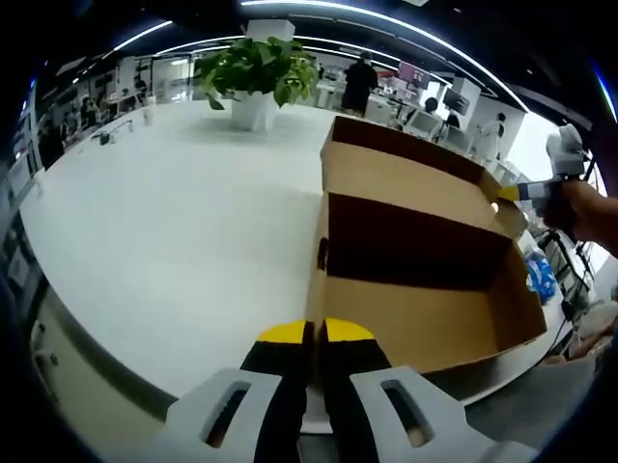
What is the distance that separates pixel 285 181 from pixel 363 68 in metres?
2.780

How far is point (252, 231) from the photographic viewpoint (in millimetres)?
260

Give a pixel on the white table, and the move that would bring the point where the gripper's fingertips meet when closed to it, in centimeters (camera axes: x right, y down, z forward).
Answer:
(174,231), offset (-19.2, -4.7, 10.5)

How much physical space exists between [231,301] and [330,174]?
173 mm

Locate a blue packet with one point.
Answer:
[538, 276]

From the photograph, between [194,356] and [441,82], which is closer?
[194,356]

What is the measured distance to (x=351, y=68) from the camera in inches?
84.12

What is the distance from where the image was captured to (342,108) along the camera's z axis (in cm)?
258.7

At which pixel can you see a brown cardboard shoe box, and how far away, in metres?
[425,323], 0.185 metres

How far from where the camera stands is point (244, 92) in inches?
16.90

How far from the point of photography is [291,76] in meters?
0.459

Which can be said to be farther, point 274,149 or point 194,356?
point 274,149

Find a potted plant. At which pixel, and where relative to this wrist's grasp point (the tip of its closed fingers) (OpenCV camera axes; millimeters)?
[253,82], offset (-157, -421, 272)

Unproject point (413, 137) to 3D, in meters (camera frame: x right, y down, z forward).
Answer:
(0.155, -0.147, 0.276)

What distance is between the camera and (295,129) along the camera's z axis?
1.988 ft

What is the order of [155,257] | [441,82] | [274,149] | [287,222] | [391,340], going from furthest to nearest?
[441,82]
[274,149]
[287,222]
[155,257]
[391,340]

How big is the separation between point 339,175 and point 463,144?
3.279 meters

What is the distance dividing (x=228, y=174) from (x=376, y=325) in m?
0.346

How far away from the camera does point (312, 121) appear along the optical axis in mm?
731

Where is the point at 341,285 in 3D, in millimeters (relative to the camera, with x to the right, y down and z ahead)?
(26, 59, 212)

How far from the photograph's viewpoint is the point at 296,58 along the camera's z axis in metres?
0.435
